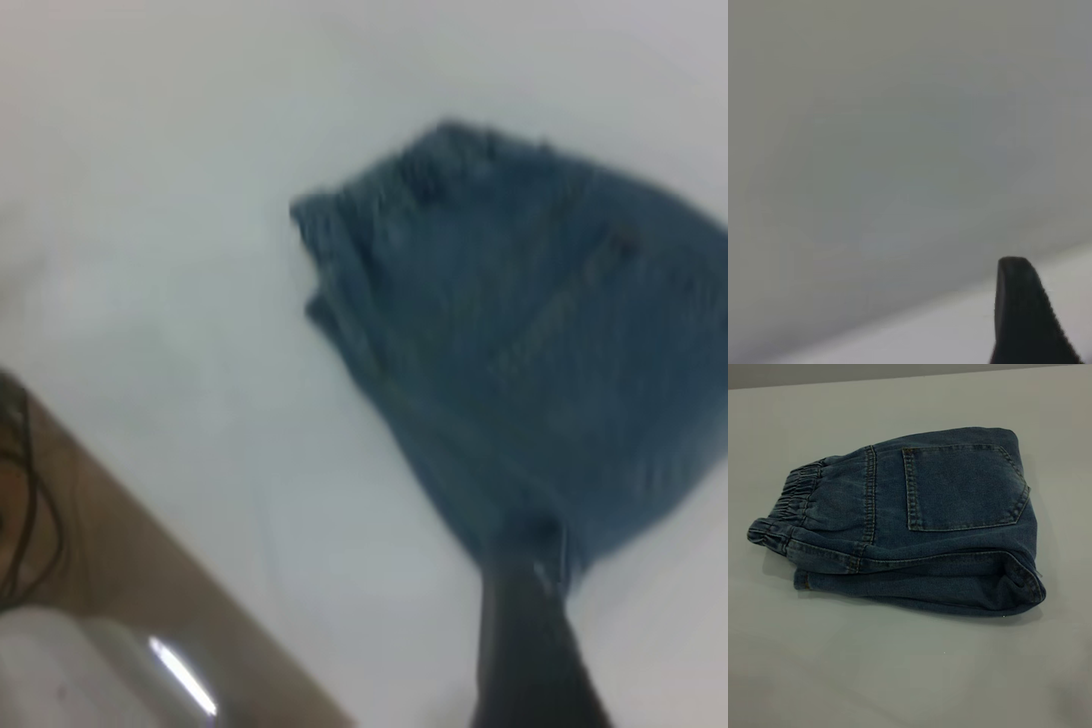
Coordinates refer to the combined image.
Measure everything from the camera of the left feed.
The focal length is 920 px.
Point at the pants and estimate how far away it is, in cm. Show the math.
Pixel: (567, 336)
Endpoints: (427, 132), (690, 489)
Size in pixels = √((690 - 427)² + (489 - 132)²) = 443 px
Physical size ≈ 27.2 cm
Distance from the camera = focal length × physical size / size in pixels = 920 × 27.2 / 443 = 56.5 cm
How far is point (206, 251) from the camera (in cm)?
60.6
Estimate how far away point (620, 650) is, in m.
0.502
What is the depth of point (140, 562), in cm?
55.5
